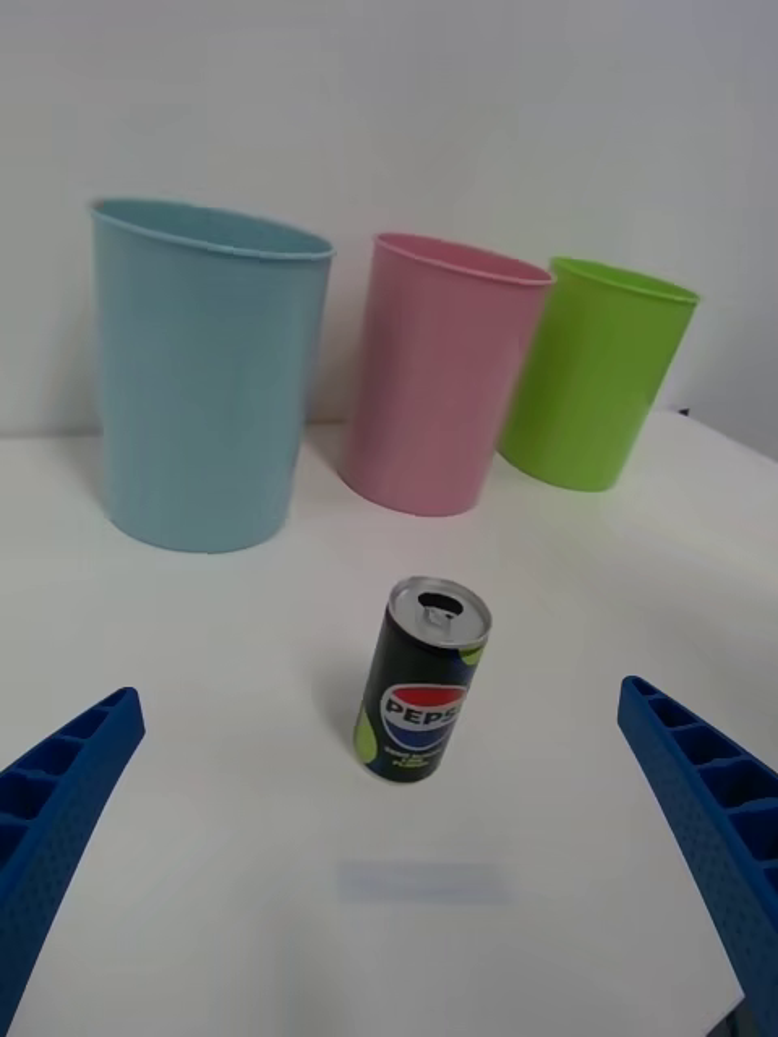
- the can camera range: 305 mm
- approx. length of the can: 112 mm
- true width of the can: 51 mm
